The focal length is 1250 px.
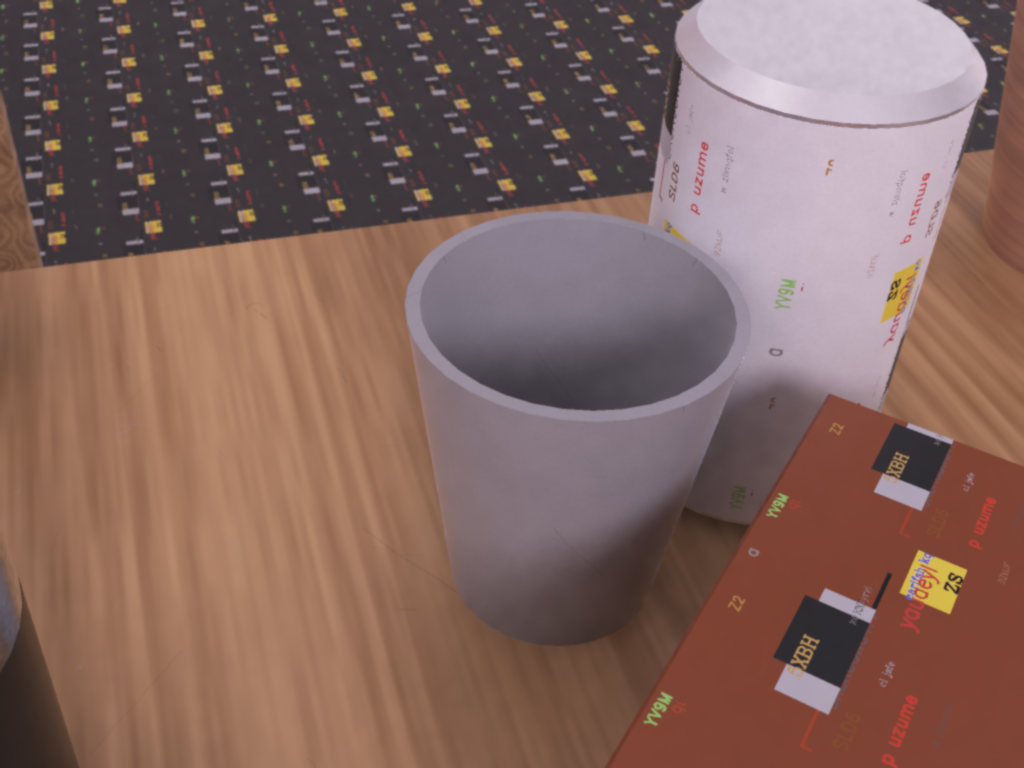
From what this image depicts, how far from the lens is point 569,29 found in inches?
105.23

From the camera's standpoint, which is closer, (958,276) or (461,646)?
(461,646)

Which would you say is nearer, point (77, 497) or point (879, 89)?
point (879, 89)

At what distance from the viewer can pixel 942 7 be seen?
9.363ft

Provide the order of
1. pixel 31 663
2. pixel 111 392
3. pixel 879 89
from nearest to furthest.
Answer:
pixel 31 663 → pixel 879 89 → pixel 111 392

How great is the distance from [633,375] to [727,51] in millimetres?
80

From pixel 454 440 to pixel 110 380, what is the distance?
0.145 meters

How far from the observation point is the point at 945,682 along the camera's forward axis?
0.670 ft

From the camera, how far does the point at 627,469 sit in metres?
0.243

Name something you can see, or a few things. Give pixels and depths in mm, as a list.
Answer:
- cup (553,477): 243 mm

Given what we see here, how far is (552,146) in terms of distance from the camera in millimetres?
2291

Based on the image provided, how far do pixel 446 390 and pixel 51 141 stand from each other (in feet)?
7.159

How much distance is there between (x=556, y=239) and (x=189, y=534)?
11.8 cm

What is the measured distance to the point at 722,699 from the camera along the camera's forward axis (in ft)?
0.655

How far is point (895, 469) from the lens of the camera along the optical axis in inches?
9.54

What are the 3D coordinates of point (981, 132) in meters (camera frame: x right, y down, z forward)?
(0.906, -0.485, 2.409)

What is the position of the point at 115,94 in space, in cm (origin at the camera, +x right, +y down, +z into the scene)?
(-75.1, -54.8, 236.3)

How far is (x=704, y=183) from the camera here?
26.6 centimetres
